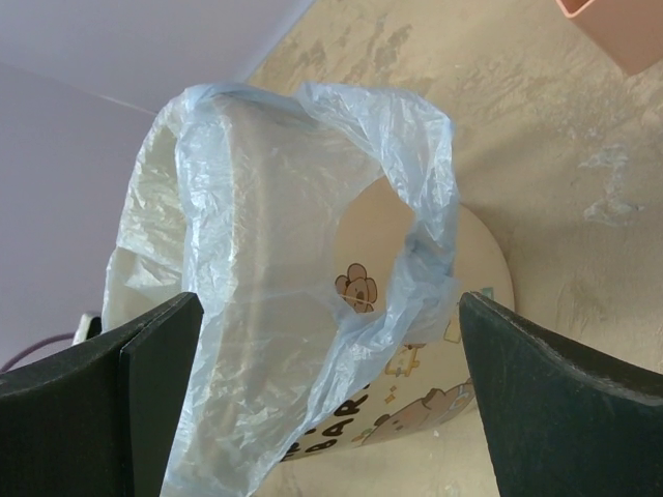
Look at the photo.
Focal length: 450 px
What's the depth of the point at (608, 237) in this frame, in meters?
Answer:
0.300 meters
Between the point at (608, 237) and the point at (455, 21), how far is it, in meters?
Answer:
0.268 meters
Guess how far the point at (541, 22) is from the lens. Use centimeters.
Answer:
36.7 centimeters
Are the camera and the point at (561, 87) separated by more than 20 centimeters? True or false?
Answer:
True
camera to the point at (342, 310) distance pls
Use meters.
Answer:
0.193 meters
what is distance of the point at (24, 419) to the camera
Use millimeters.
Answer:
65 millimeters
